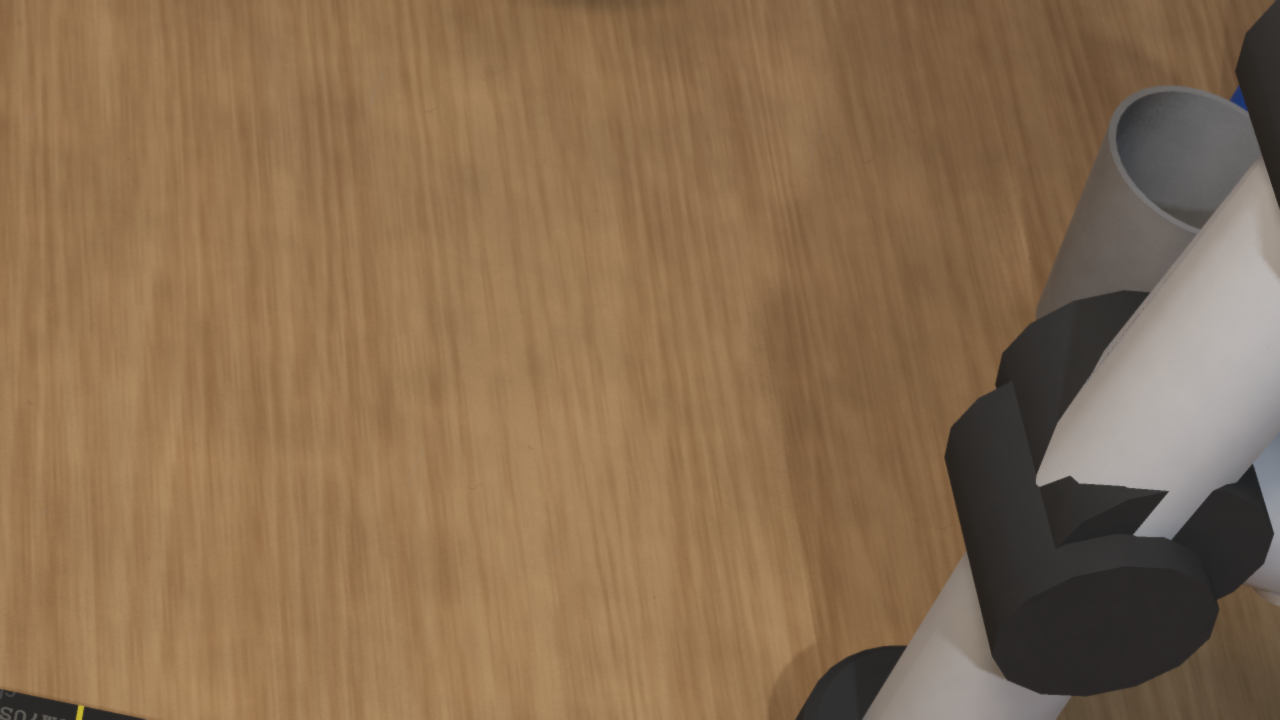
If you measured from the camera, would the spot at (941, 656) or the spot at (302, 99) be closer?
Between the spot at (302, 99) and the spot at (941, 656), the nearer to the camera turns out to be the spot at (941, 656).

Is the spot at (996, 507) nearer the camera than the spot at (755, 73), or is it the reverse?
The nearer to the camera, of the spot at (996, 507) and the spot at (755, 73), is the spot at (996, 507).

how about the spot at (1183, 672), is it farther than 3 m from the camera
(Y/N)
N

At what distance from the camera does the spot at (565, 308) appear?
In camera coordinates, the spot at (565, 308) has a depth of 1.4 m.

